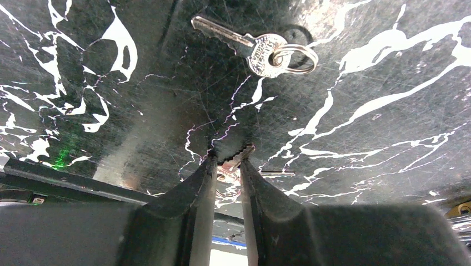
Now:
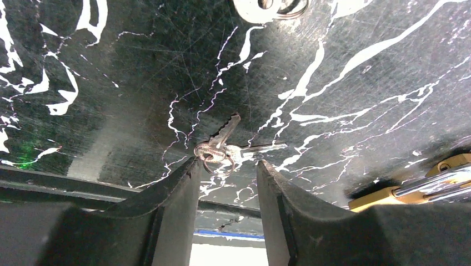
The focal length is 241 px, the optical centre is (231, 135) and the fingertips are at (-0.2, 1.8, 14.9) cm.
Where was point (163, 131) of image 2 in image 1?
[180, 152]
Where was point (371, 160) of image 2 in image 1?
[384, 194]
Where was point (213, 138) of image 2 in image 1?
[227, 162]
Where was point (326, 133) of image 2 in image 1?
[336, 167]
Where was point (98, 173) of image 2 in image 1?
[121, 179]
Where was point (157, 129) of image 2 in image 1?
[175, 150]
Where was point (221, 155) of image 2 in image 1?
[232, 177]
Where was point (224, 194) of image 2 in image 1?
[234, 209]
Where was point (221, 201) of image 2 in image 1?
[232, 215]
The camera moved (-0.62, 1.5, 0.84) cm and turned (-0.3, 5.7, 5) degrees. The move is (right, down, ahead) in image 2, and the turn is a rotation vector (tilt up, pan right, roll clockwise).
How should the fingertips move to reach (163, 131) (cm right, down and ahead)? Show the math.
In image 1: (180, 152)
Lens distortion: small
Without the rotation = (180, 152) rotated by (0.3, -5.7, -5) degrees = (156, 157)
Disparity in y = 157 − 131 = 26 px
Pixels from centre = 157 − 135 = 22 px
Depth = (focal length × move down − pixels from centre × move ahead) / disparity = (241 × 1.5 − 22 × 0.84) / 26 = (361.5 − 18.48) / 26 = 343.02 / 26 = 13.2 cm
Right of the camera = (x − centre x) × depth / focal length = (163 − 231) × 13.2 / 241 = -3.7 cm
Down from the camera = (y − centre y) × depth / focal length = (131 − 135) × 13.2 / 241 = -0.2 cm
From the fingertips = (right, down, depth) − fingertips = (-3.7, -0.2, 13.2) − (-0.2, 1.8, 14.9) = (-3.5, -2.0, -1.7) cm
Would closing now pinch that exact spot? no
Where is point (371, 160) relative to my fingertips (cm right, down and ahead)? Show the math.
In image 1: (384, 194)
Lens distortion: small
Without the rotation = (384, 194) rotated by (0.3, -5.7, -5) degrees = (356, 178)
Disparity in y = 178 − 160 = 18 px
Pixels from centre = 178 − 135 = 43 px
Depth = (focal length × move down − pixels from centre × move ahead) / disparity = (241 × 1.5 − 43 × 0.84) / 18 = (361.5 − 36.12) / 18 = 325.38 / 18 = 18.1 cm
Right of the camera ≈ 10.7 cm
Down from the camera ≈ 1.9 cm
From the fingertips = (right, down, depth) − fingertips = (10.7, 1.9, 18.1) − (-0.2, 1.8, 14.9) = (10.9, 0.1, 3.2) cm
Would closing now pinch that exact spot? no
